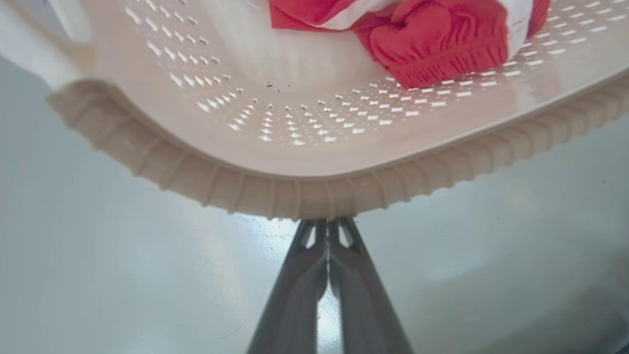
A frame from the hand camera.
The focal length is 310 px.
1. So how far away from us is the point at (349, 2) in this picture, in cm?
Around 16.6cm.
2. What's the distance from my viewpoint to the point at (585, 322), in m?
Around 0.333m.
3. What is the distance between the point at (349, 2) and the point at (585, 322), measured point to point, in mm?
Around 437mm.
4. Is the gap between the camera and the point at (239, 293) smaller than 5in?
No.
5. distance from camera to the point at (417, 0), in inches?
Around 5.5in.
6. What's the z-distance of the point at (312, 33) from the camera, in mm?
Around 197mm.
